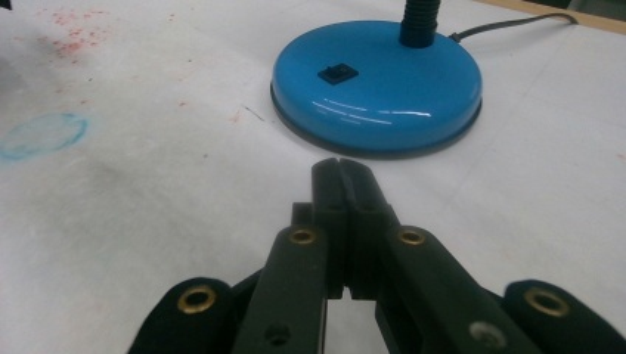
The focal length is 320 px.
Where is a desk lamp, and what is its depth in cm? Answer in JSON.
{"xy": [377, 84], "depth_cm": 19.0}
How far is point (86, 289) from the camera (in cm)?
13.4
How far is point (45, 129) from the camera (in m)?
0.207
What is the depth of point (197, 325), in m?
0.051
